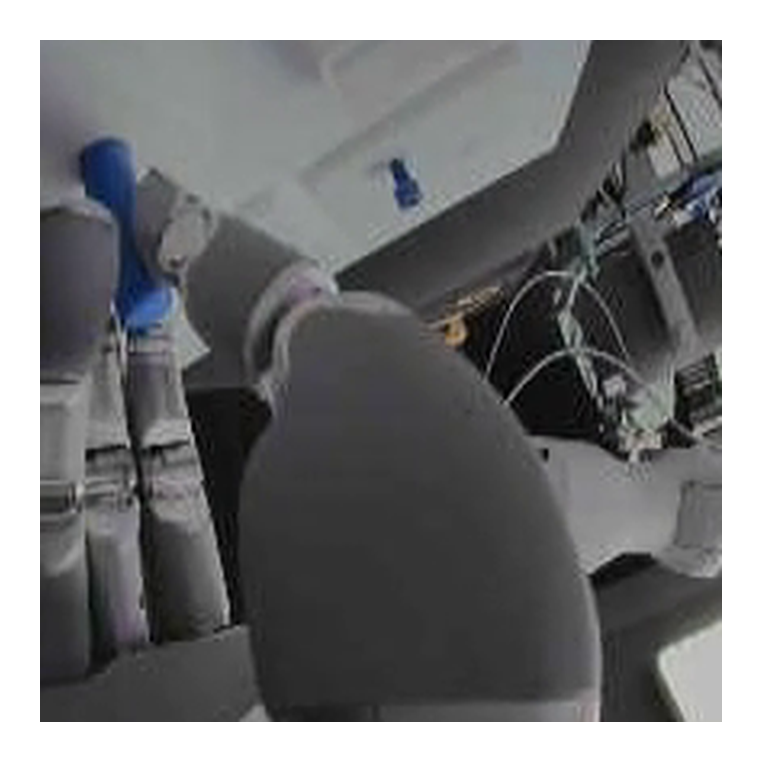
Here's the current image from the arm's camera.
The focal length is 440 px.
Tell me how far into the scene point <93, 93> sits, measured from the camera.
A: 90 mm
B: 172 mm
A
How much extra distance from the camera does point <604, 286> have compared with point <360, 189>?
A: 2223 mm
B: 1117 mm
B
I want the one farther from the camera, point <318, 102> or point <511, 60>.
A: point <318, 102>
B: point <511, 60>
B
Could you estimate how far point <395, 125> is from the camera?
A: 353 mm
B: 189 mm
B
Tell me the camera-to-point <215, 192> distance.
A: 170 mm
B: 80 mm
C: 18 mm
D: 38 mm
A
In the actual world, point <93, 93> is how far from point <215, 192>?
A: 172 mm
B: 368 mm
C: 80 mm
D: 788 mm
C
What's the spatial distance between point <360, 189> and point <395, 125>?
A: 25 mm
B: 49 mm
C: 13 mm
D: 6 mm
B
